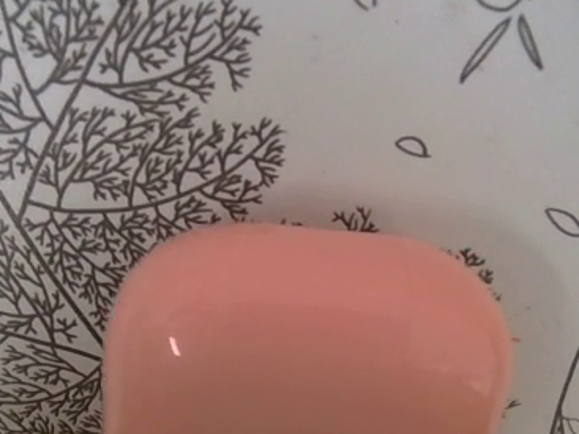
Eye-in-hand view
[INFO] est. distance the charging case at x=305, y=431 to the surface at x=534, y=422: 0.04 m
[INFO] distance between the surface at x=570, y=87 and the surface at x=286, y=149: 0.03 m
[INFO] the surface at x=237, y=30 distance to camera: 0.07 m
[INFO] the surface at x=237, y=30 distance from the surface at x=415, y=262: 0.03 m
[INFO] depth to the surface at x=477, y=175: 0.07 m
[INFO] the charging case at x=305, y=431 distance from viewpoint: 0.07 m
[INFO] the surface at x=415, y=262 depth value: 0.07 m
